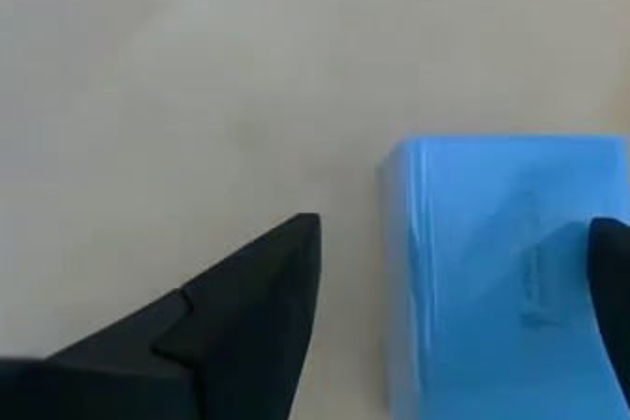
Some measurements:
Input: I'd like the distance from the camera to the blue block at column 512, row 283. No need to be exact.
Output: 10cm
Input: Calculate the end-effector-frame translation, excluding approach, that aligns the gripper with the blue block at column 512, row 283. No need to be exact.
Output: right 1cm, down 0cm
